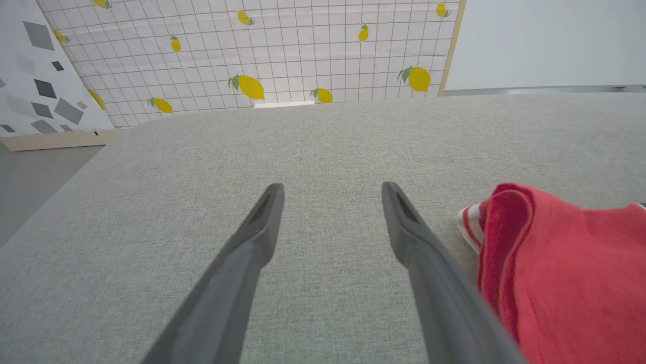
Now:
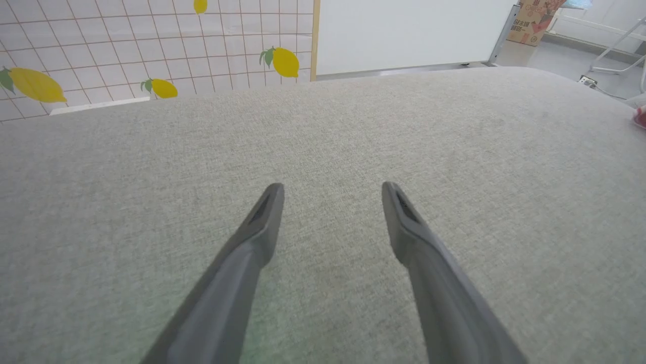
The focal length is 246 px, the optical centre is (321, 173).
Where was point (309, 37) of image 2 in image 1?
[444, 58]
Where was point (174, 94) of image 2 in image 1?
[330, 100]
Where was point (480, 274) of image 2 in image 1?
[563, 198]
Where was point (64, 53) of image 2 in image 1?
[271, 67]
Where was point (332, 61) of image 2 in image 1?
[463, 78]
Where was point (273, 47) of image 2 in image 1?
[411, 66]
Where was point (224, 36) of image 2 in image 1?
[375, 58]
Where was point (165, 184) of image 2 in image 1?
[392, 138]
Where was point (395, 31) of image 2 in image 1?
[536, 50]
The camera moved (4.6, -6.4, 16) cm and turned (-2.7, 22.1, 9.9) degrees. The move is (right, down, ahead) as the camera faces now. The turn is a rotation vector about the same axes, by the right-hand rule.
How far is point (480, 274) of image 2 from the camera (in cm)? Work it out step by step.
Match in image 1: (563, 198)
Lens distortion: too large to triangulate
Depth ~ 10.9 cm
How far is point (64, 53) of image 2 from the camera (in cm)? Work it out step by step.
Match in image 1: (271, 67)
Lens distortion: too large to triangulate
Depth ~ 50.4 cm
